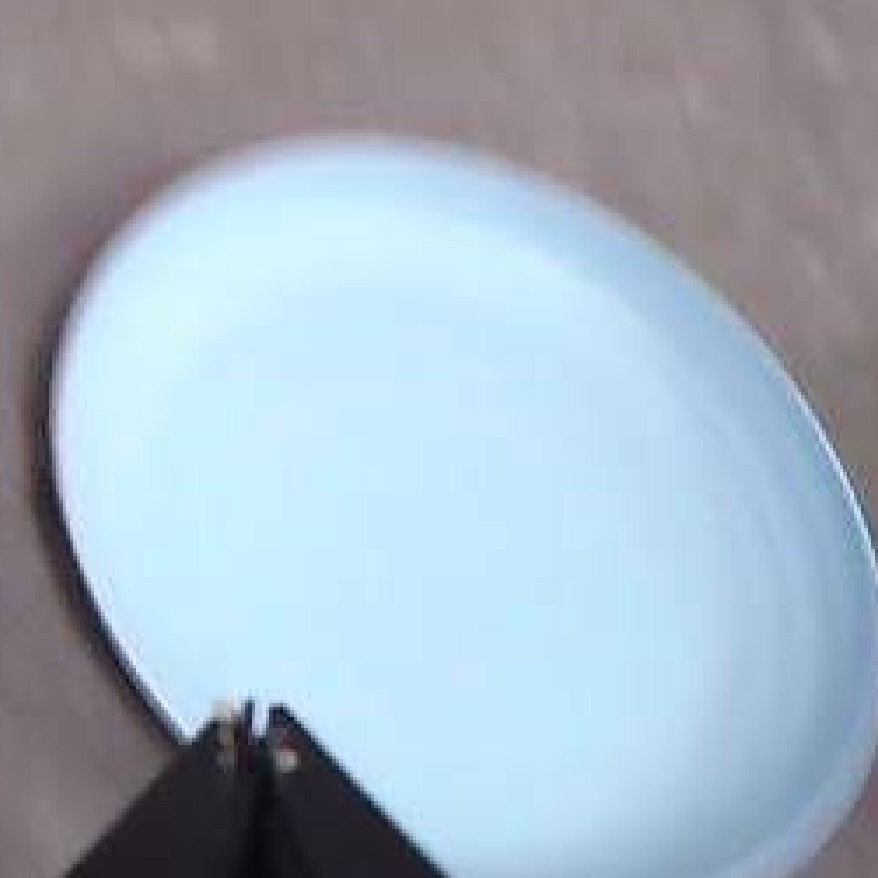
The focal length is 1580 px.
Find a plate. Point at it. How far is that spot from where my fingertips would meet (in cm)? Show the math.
Where the fingertips would meet: at (253, 760), depth ≈ 13.3 cm
Plate: at (432, 470), depth ≈ 37.8 cm
Forward = object depth − fingertip depth = 37.8 − 13.3 = 24.5 cm
Right of the fingertips ≈ 4.3 cm
Down from the fingertips ≈ -2.0 cm
Distance = √(forward² + right² + down²) = √(24.5² + 4.3² + (-2.0)²) = 25.0 cm
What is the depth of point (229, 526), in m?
0.351
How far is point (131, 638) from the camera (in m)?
0.310
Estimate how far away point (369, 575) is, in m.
0.357
